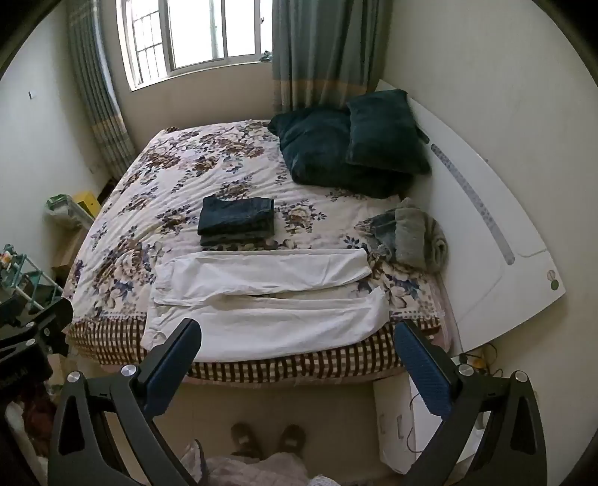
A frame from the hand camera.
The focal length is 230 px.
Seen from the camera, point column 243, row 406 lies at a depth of 39.2 inches.
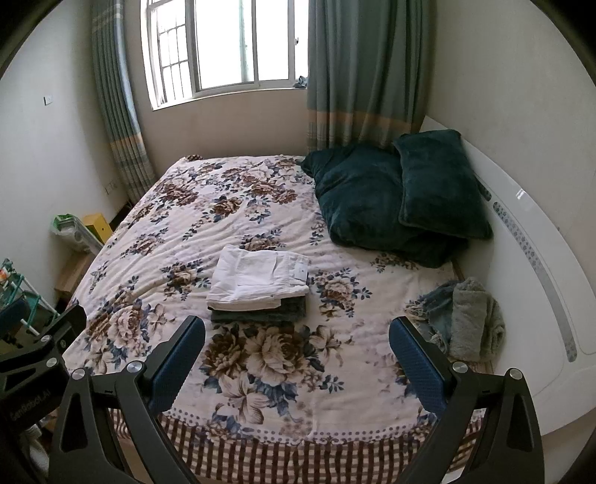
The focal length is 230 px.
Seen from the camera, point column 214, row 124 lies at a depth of 67.5 inches.
